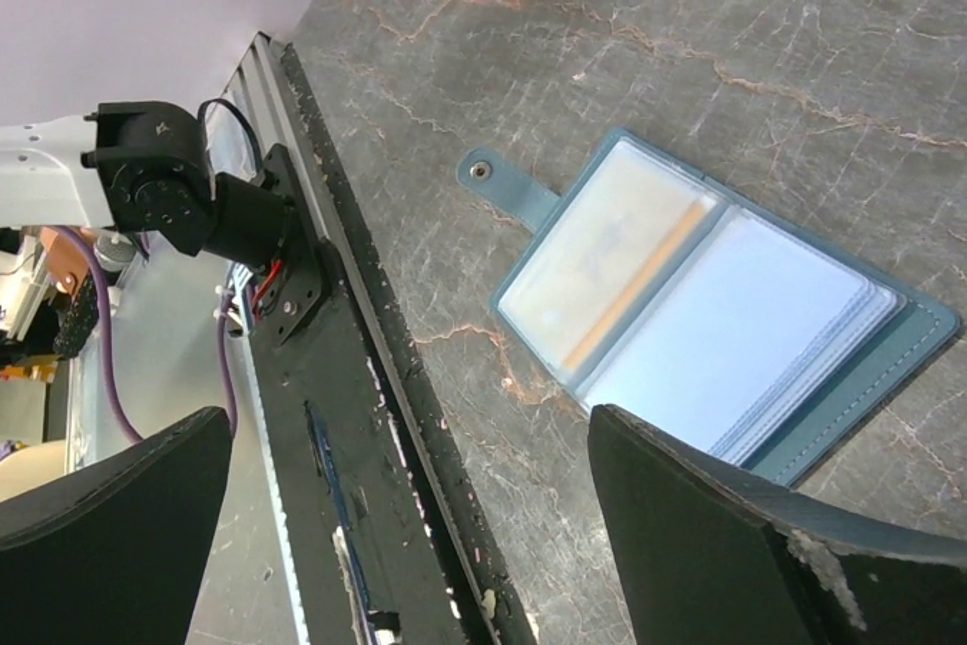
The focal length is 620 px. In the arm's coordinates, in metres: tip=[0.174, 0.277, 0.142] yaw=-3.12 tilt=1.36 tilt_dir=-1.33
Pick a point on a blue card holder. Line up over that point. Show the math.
Blue card holder: at (924, 323)
Spot straight below the gripper: (660, 481)
Error right in the image ≈ 0.091 m
Error up in the image ≈ 0.035 m
Image right, in the arm's axes = (cos(yaw), sin(yaw)) = (cos(-3.12), sin(-3.12)) = (-1.000, -0.022)
Image up, in the arm's axes = (-sin(yaw), cos(yaw)) = (0.022, -1.000)
Move = error right × image right + error up × image up = 0.091 × (-1.000, -0.022) + 0.035 × (0.022, -1.000) = (-0.090, -0.037) m
New position = tip + move = (0.174, 0.277) + (-0.090, -0.037) = (0.084, 0.240) m
Length of the move = √((-0.090)² + (-0.037)²) = 0.097 m
Already lined up (within 0.02 m)? 0.097 ≥ 0.02, so no
